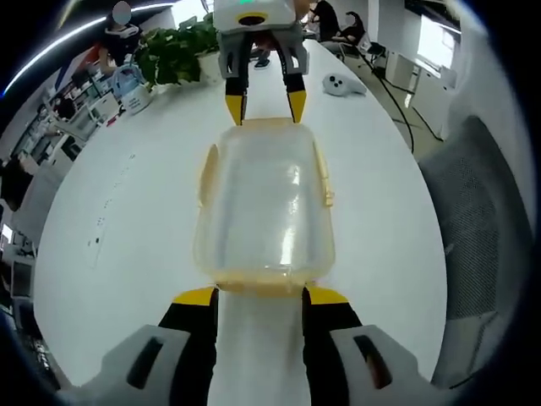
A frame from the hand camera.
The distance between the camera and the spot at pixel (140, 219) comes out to 0.233 m.
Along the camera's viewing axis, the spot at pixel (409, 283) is 0.152 m out.
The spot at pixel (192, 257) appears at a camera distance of 0.198 m.
